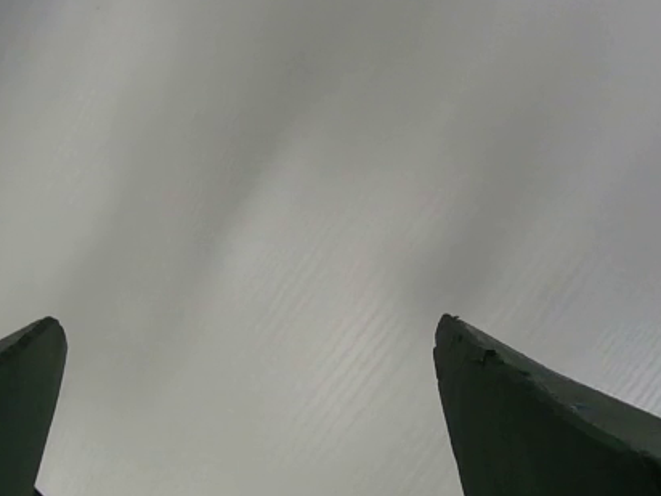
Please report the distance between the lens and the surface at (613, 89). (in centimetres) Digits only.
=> 28.7
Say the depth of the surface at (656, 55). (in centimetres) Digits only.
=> 28.1
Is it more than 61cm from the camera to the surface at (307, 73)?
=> no
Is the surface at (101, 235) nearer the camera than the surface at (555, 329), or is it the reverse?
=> surface at (555, 329)
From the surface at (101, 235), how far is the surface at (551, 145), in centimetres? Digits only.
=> 25.1
